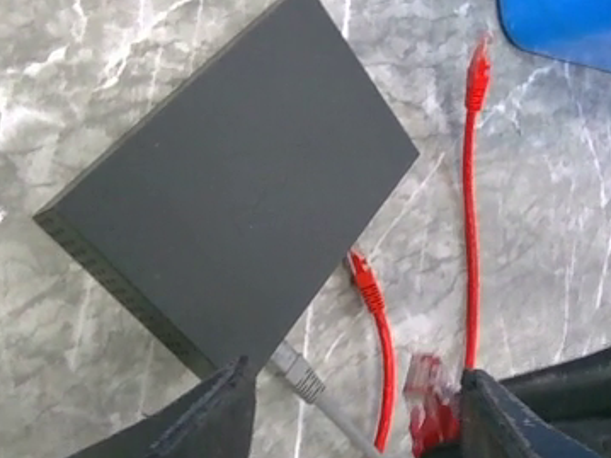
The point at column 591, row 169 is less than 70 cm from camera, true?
Yes.
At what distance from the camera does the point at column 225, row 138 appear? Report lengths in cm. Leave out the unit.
28
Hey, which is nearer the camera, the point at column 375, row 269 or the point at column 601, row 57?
point at column 375, row 269
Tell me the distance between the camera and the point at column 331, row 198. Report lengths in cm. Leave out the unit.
31
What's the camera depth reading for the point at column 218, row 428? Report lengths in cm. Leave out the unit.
12
